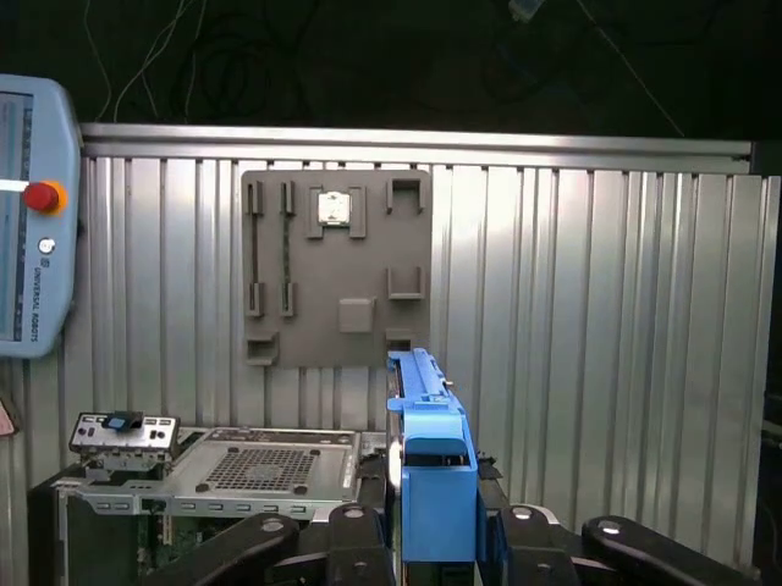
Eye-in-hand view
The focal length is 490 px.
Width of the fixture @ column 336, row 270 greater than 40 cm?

No

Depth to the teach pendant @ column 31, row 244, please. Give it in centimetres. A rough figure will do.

The depth is 50 cm.

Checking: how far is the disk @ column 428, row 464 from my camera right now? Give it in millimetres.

It's roughly 136 mm from the lens.

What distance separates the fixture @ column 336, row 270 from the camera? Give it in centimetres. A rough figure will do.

It's roughly 53 cm from the lens.

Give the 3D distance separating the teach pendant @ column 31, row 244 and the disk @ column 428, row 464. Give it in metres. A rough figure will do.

0.54 m

